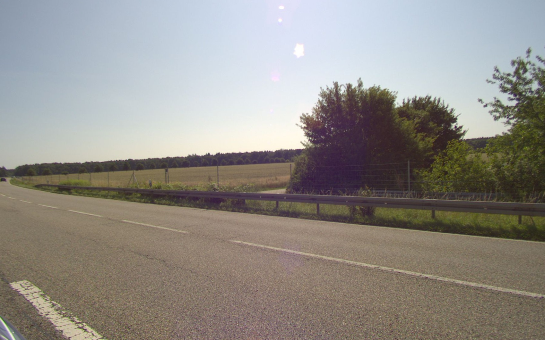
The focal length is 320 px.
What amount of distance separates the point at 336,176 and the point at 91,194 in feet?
70.1

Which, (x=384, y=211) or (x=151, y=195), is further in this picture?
(x=151, y=195)

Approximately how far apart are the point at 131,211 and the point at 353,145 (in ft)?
40.7

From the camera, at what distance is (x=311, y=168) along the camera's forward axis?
72.1 ft

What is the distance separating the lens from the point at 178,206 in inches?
649

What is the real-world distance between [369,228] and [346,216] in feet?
4.45

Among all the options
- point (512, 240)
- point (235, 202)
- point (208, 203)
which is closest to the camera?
point (512, 240)

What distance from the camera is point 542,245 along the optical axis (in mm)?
6745

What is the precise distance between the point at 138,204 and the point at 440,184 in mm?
16636

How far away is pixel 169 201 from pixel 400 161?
14521 mm

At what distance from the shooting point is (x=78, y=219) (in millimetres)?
11983

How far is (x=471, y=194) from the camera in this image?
1404 centimetres

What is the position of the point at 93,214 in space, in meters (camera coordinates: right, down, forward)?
(-7.82, 1.91, 13.75)

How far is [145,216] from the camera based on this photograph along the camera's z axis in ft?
42.3

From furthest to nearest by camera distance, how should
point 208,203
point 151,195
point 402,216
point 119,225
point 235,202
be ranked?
point 151,195
point 208,203
point 235,202
point 119,225
point 402,216

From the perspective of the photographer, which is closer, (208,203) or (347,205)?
(347,205)

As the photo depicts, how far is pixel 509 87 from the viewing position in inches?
636

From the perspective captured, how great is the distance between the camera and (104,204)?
753 inches

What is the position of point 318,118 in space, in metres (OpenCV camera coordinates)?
(3.06, -3.36, 21.51)

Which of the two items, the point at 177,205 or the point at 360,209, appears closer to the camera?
the point at 360,209

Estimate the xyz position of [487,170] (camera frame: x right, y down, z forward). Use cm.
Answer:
(929, 4, 1413)

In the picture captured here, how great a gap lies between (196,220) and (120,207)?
7.99m

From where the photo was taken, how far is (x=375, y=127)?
61.1 feet
